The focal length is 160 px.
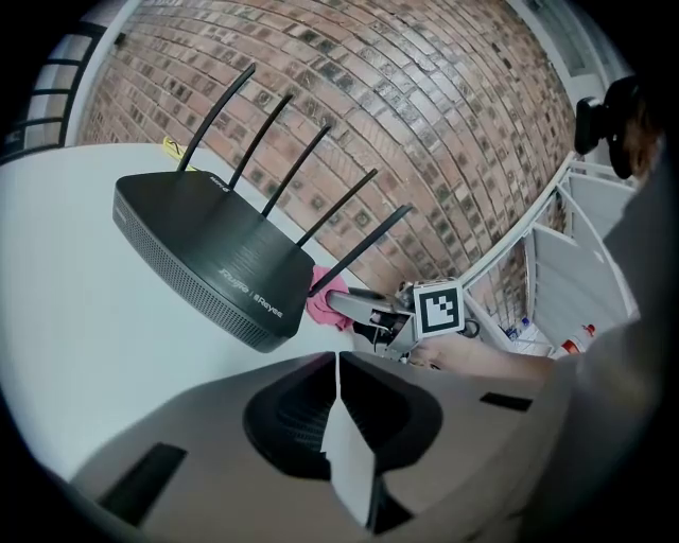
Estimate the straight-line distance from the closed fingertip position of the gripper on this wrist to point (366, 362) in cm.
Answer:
2.8

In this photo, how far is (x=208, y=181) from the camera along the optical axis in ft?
0.616

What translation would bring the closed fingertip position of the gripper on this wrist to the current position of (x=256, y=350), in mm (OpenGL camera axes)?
(-94, -35, -37)

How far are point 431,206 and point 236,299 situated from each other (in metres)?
0.548

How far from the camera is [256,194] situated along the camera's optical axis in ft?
1.300

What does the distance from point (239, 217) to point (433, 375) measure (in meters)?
0.259

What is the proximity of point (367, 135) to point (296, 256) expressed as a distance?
0.388 meters

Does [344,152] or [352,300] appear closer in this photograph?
[352,300]

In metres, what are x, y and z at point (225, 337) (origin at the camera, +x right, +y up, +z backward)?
(-0.111, -0.070, -0.132)

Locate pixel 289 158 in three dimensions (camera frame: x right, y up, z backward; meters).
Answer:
(-0.137, 0.304, -0.389)

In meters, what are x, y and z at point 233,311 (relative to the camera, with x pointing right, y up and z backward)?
(-0.089, -0.038, -0.120)

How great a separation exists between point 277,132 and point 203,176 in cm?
29.2

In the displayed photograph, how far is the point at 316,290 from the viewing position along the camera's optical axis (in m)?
0.246

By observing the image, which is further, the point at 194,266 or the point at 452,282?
the point at 452,282

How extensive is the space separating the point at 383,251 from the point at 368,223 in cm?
11.1

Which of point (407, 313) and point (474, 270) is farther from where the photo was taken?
point (474, 270)

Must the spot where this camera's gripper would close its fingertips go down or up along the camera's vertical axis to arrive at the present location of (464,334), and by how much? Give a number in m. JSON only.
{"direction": "down", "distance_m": 0.050}

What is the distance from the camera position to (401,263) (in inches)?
21.33

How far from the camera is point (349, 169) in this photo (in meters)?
0.406

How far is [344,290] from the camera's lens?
0.253 meters

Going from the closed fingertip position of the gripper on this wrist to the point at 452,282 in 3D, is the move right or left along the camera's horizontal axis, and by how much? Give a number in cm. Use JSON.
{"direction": "right", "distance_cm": 13.4}

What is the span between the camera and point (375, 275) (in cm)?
56.3

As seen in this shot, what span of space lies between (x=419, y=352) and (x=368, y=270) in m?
0.360

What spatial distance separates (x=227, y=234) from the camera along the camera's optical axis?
0.162 metres

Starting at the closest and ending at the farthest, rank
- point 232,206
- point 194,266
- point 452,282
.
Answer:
point 194,266 < point 452,282 < point 232,206

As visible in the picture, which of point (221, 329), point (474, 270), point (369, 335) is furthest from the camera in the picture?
point (474, 270)

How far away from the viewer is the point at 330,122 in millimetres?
345
